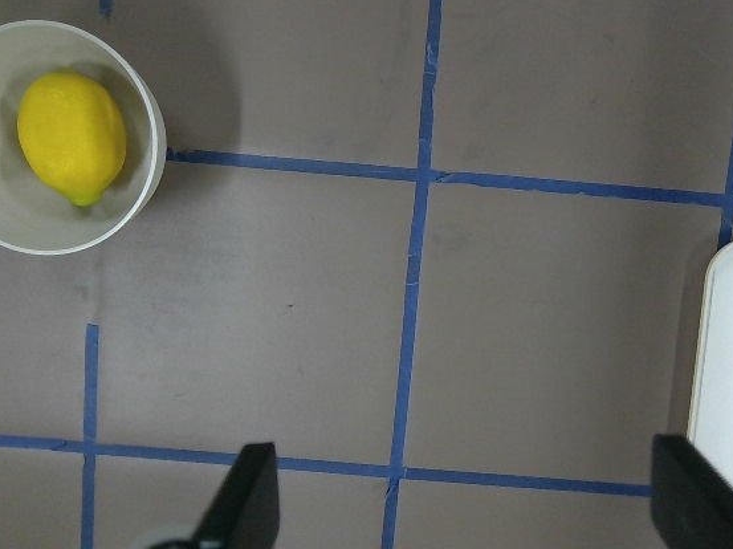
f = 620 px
Question: Is the lemon at (x=72, y=134) located at the right of the gripper, in this picture? Reply YES or NO.
Answer: NO

Question: pointing at the bowl at (x=33, y=220): required horizontal and vertical move
Answer: 28.4cm to the left, 3.4cm up

Question: Given the gripper's current pointing direction, how far ahead of the fingertips is the lemon at (x=72, y=134)?
Answer: 26.0cm

Question: What forward distance along the gripper's pointing direction separates the fingertips from the bowl at (x=33, y=220)?
Answer: 28.1cm

